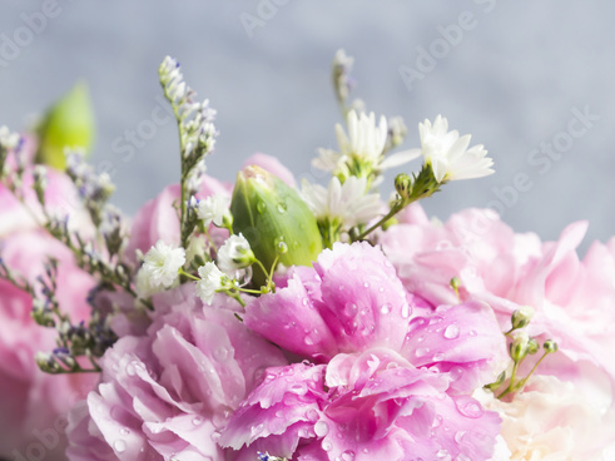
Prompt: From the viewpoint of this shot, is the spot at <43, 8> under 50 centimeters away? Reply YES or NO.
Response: NO

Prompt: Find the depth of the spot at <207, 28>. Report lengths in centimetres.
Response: Its depth is about 64.2 centimeters.

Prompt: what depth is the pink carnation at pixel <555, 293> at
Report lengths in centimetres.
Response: I'd say 32.9 centimeters.

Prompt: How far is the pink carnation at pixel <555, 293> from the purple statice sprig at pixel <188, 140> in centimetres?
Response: 7.9 centimeters or so.

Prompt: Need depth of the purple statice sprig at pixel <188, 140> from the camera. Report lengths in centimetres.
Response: Approximately 33.5 centimeters.

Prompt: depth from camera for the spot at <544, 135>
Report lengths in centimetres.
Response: 62.9 centimeters, roughly.

